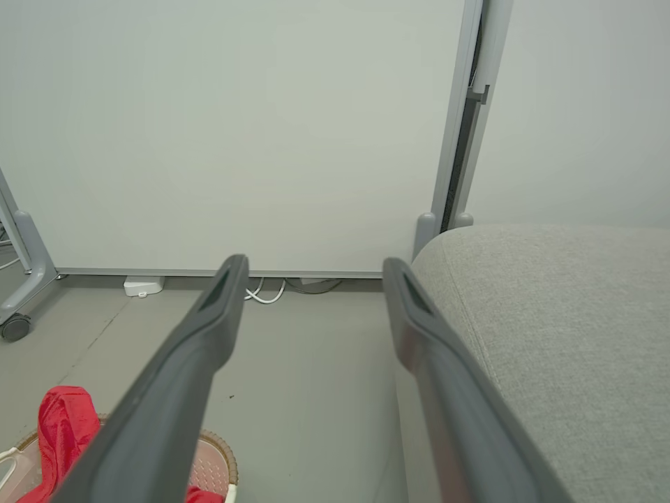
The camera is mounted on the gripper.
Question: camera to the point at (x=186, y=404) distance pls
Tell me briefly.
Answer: Approximately 6.6 cm.

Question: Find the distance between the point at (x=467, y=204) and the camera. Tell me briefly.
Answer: I'd say 74.1 cm.

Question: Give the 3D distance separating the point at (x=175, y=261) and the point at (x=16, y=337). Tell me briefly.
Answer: Approximately 38.6 cm.

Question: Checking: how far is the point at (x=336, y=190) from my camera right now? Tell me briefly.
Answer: 72.0 cm or so.

